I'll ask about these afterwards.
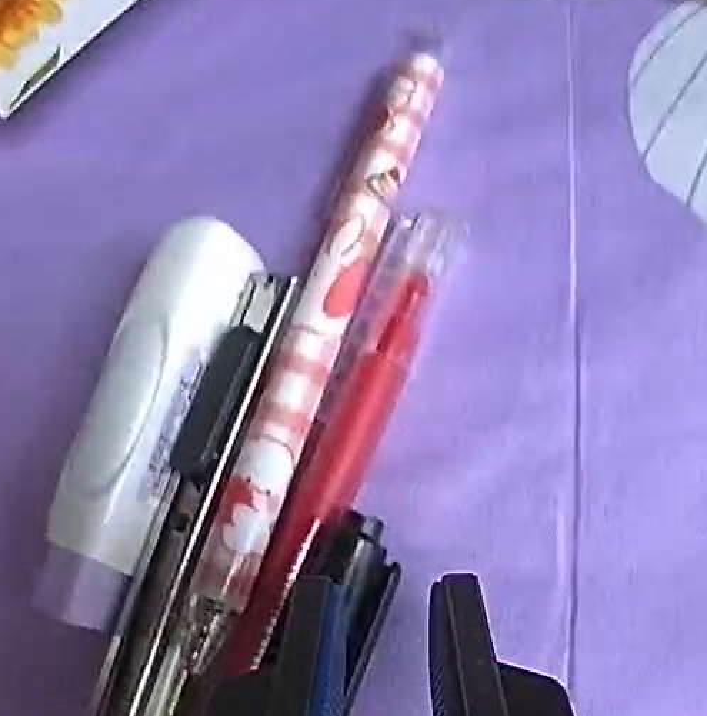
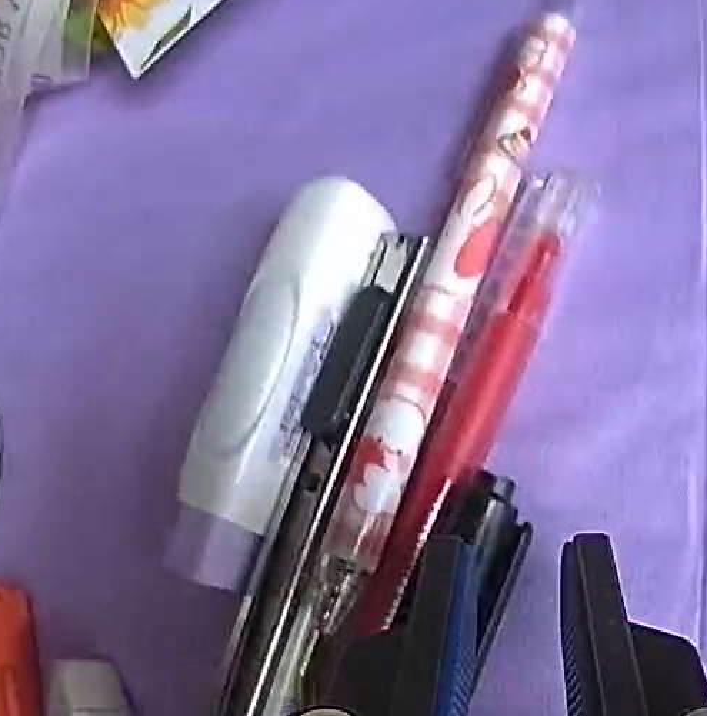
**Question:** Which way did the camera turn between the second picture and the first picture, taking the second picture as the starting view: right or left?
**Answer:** Right.

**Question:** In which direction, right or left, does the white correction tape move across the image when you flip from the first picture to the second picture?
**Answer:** Right.

